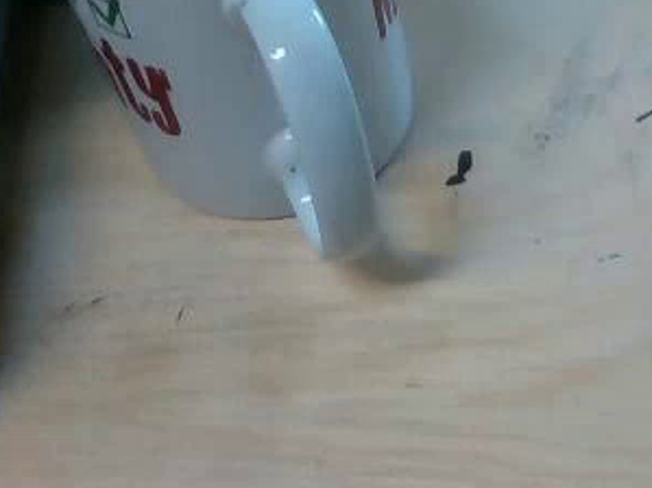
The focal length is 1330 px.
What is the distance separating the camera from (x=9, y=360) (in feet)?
1.17

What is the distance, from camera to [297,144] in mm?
306

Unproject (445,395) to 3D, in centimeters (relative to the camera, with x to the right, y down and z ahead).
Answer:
(2.9, 3.7, 32.3)

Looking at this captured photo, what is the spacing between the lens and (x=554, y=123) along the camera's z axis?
37.4 centimetres

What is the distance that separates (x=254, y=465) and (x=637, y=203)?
0.12m

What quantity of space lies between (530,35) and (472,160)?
0.05 metres

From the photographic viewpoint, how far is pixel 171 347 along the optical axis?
1.147ft

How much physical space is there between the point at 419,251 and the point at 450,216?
1.4 centimetres

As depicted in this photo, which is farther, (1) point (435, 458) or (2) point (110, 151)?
(2) point (110, 151)

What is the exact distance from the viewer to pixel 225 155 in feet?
1.15

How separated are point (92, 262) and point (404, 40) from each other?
105 millimetres

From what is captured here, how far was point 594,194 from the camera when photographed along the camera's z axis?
0.35m

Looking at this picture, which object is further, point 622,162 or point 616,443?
point 622,162

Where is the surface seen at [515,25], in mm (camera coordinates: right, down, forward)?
(57, -65, 402)

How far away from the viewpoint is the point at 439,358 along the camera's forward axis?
0.33 metres

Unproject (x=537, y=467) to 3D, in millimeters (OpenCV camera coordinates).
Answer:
(49, 52, 305)

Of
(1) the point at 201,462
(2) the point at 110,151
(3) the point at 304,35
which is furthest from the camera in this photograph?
(2) the point at 110,151

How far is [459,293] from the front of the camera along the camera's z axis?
1.123 ft

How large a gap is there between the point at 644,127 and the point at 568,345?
76 mm

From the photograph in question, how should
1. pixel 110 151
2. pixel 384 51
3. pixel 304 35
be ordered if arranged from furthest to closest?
pixel 110 151 > pixel 384 51 > pixel 304 35

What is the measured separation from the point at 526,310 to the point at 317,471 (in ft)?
0.22

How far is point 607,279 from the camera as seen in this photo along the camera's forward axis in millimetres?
335

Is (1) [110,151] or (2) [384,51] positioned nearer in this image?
(2) [384,51]
